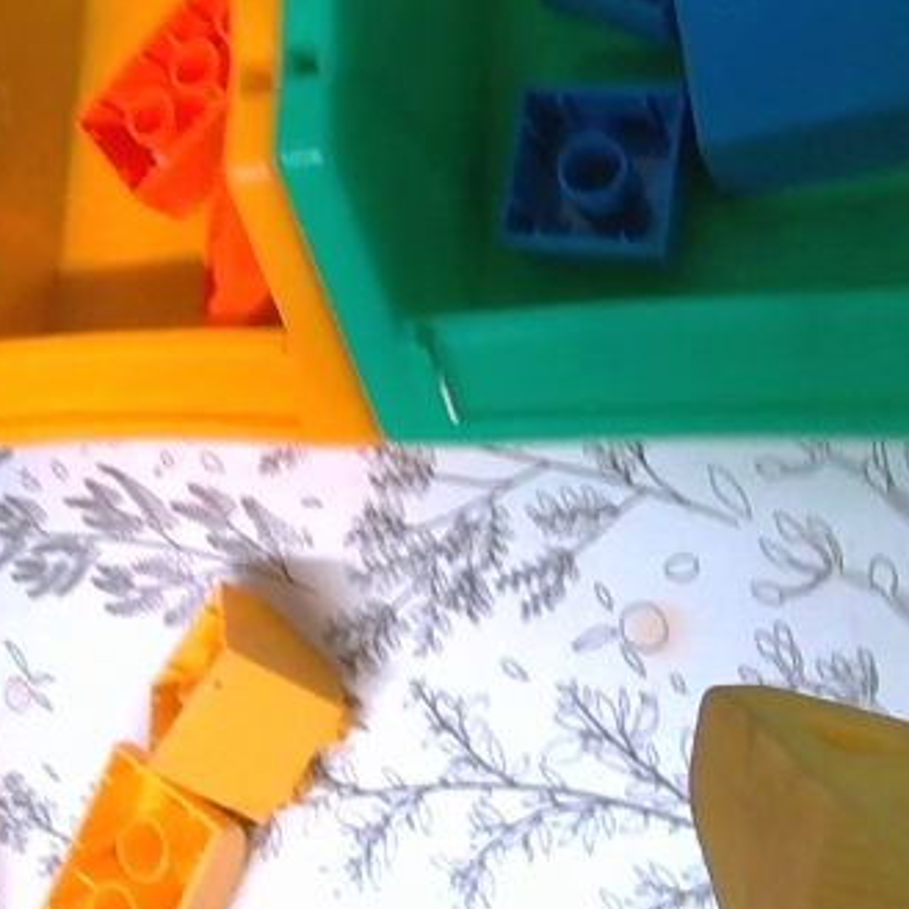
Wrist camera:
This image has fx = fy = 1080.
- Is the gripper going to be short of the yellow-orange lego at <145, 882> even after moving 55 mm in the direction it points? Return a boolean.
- true
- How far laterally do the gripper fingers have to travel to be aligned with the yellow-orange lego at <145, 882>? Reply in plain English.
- Should be 38 mm to the left.
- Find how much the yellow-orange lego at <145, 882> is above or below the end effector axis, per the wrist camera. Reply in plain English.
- Looks like 129 mm down.
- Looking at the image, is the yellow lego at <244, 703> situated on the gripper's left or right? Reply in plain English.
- From what I can see, left.
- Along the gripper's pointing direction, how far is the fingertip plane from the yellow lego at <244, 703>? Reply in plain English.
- I'd say 96 mm.
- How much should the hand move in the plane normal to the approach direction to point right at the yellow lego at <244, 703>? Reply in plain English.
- Go 16 mm to the left and 89 mm down.
